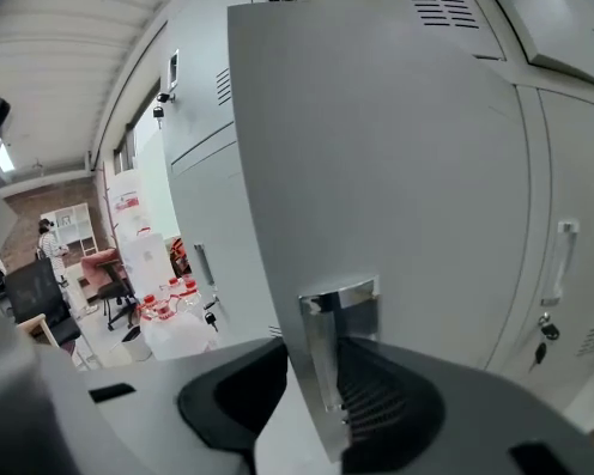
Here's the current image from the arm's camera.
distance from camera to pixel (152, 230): 47 inches
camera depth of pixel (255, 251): 11 inches
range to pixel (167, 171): 14 inches
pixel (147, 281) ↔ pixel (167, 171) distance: 45 inches
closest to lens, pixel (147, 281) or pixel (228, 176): pixel (228, 176)
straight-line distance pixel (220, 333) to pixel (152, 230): 49 inches
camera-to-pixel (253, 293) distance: 12 inches
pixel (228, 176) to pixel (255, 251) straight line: 5 inches
